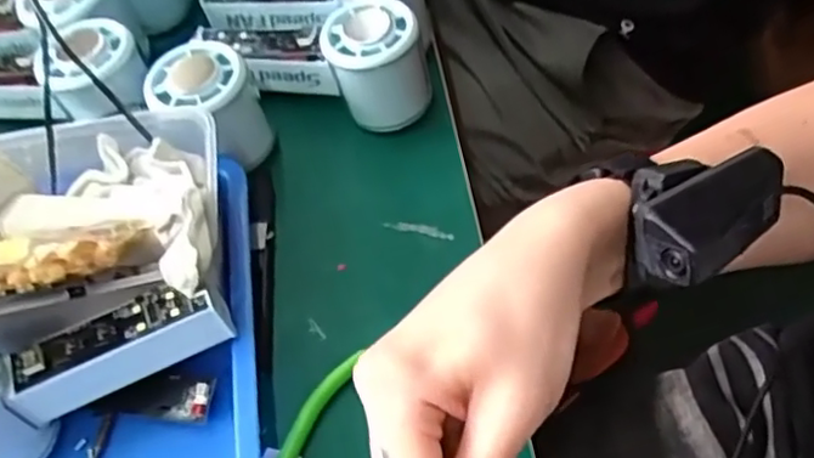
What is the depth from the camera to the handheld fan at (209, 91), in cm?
42.8
